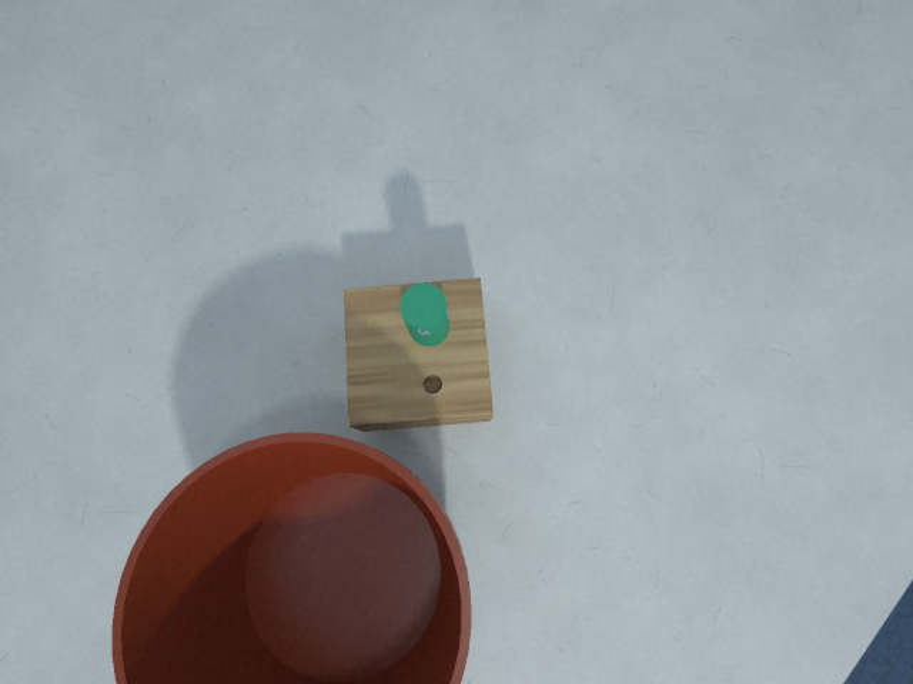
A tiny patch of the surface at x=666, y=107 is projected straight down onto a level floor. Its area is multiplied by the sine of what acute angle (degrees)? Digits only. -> 90
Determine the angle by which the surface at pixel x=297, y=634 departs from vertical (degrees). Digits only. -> 90
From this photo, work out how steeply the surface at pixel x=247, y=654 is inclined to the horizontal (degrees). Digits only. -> 76
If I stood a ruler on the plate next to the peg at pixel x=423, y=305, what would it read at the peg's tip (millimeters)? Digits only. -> 33
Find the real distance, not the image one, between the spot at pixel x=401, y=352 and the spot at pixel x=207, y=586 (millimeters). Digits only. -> 126
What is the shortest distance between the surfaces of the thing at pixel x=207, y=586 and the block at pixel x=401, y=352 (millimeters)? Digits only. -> 10
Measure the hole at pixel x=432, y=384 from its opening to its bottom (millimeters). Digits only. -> 10
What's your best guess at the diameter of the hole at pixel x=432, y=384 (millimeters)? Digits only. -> 8
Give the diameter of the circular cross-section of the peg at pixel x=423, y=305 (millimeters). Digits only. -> 18
